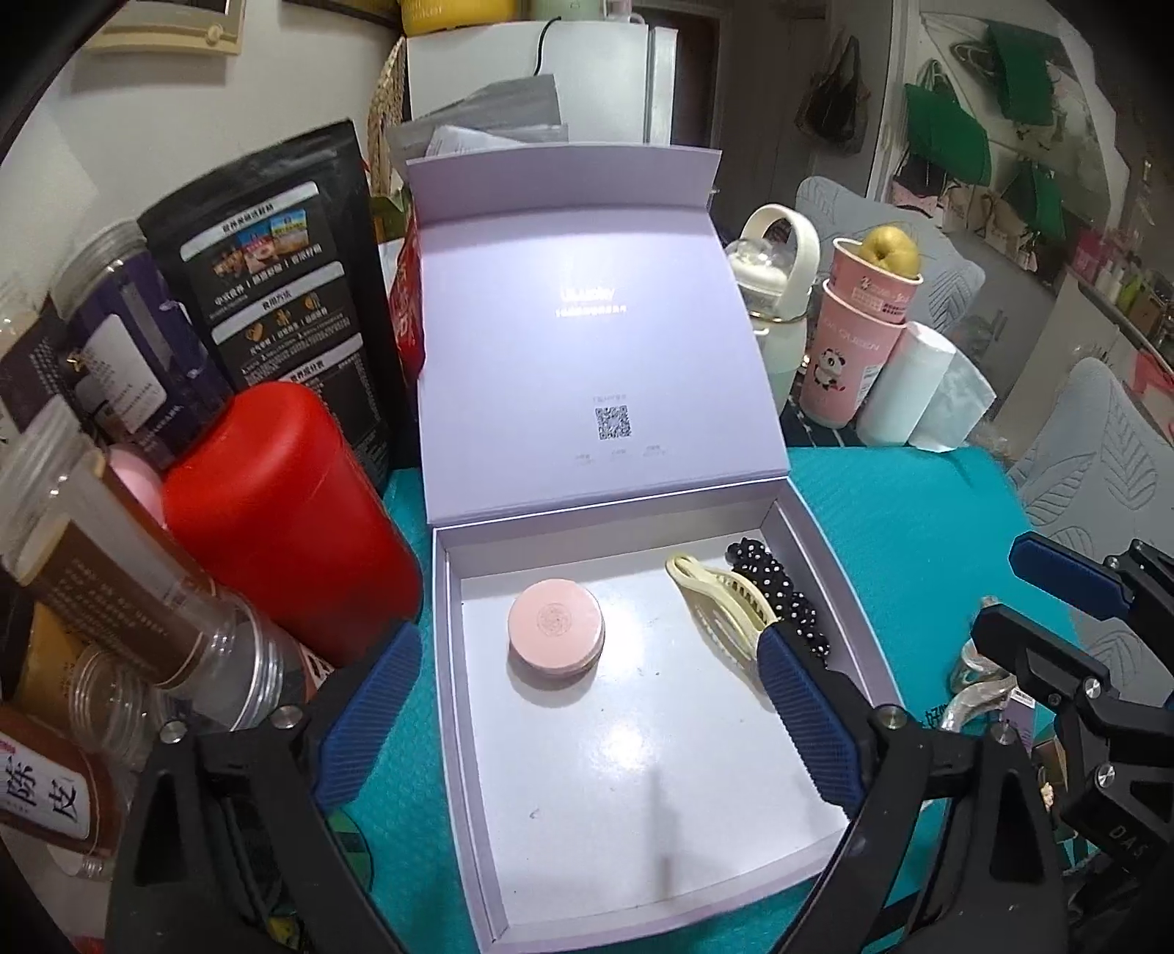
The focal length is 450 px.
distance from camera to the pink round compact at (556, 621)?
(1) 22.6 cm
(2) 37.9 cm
1
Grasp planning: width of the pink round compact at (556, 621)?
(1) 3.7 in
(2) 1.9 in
2
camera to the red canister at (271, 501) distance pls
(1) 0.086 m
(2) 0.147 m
2
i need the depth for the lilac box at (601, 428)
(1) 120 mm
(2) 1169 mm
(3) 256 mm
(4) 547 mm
3
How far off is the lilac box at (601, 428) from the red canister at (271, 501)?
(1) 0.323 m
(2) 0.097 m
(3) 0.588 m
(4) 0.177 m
4
